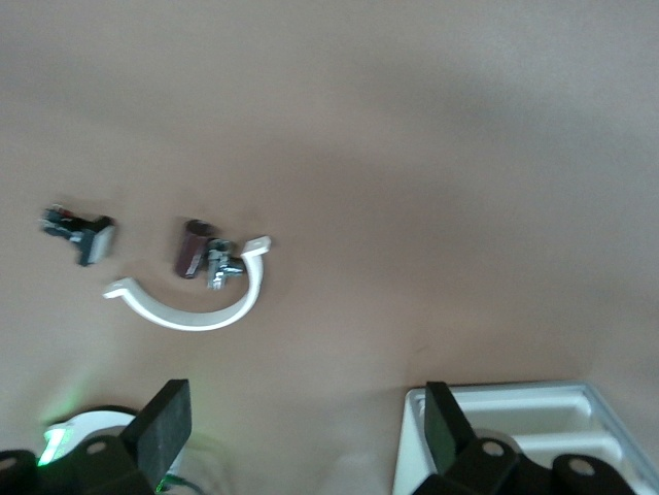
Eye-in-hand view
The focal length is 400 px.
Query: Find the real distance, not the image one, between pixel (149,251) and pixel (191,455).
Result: 0.407 meters
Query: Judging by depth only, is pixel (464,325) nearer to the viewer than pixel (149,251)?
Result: no
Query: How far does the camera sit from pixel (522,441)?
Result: 0.543 meters
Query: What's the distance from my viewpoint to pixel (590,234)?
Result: 0.466 meters
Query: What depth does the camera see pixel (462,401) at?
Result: 0.586 meters
